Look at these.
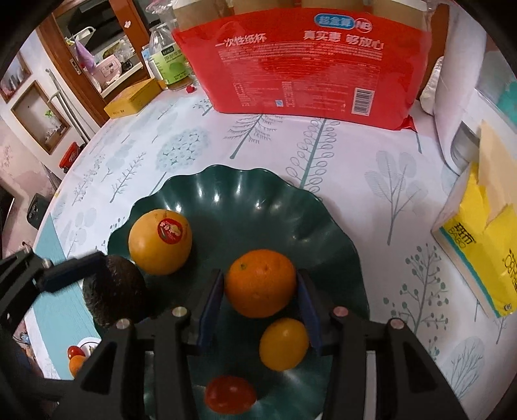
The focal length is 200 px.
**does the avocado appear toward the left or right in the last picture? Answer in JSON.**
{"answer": "left"}

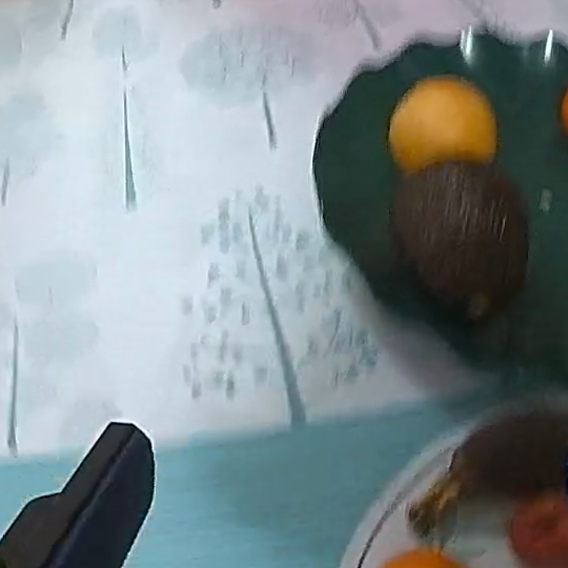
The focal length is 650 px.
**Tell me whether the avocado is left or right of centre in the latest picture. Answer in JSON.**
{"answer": "right"}

